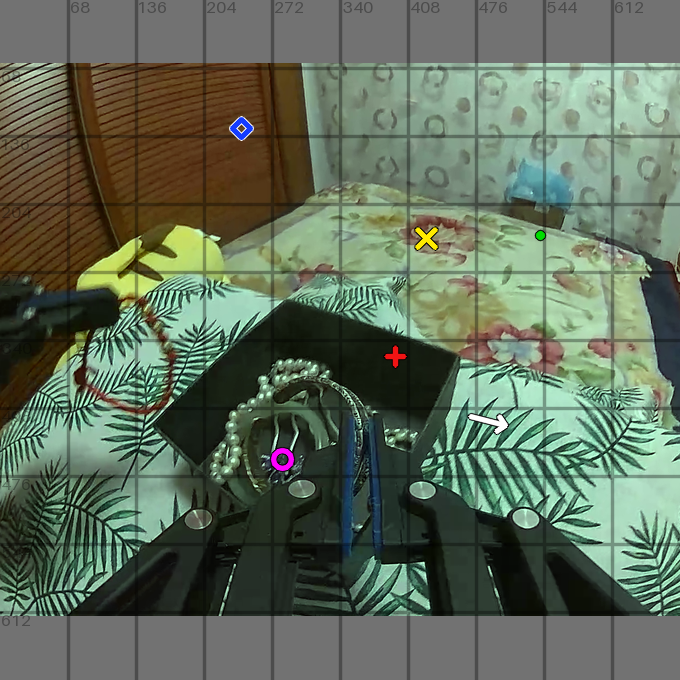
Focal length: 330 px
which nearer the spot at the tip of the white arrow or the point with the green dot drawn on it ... spot at the tip of the white arrow
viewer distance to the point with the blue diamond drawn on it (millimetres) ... 956
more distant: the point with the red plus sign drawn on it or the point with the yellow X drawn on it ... point with the yellow X drawn on it
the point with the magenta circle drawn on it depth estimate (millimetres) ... 189
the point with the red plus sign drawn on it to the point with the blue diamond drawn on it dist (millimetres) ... 1131
